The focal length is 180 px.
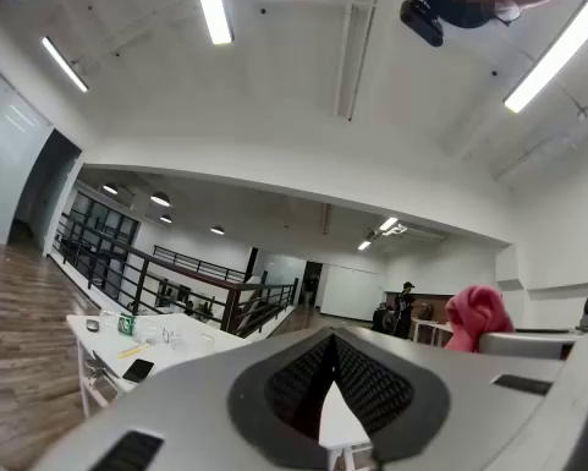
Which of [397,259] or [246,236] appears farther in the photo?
[246,236]

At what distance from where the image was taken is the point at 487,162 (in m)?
1.62

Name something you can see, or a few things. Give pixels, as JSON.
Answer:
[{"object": "cloth", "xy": [478, 311]}]

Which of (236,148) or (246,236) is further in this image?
(246,236)

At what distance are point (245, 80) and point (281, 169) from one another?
5.262ft

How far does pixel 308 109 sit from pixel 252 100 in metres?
0.89

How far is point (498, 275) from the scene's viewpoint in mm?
1564

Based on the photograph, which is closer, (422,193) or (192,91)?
(422,193)

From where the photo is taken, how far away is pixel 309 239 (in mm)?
6270

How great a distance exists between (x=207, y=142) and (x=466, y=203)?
3.56 m

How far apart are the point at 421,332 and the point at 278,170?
4.89 m

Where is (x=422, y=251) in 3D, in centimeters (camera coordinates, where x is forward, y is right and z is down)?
(417.9, 344.6, 45.4)

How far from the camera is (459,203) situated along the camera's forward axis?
1.68 metres

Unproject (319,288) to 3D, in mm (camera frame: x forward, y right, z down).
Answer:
(6387, 892, 1900)

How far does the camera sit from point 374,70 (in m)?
1.47

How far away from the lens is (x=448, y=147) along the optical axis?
1.83m

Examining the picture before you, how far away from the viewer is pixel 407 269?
4760 mm

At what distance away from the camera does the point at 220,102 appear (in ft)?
8.12
